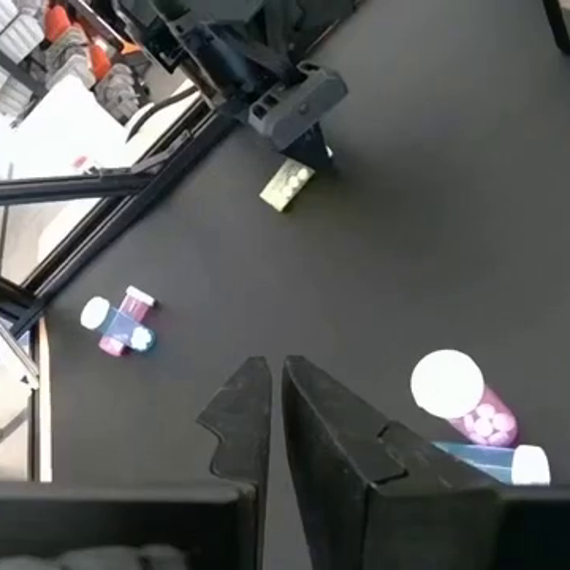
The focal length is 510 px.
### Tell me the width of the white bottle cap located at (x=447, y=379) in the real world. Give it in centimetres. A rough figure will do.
3 cm.

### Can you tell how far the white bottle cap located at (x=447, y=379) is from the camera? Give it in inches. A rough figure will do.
8 in.

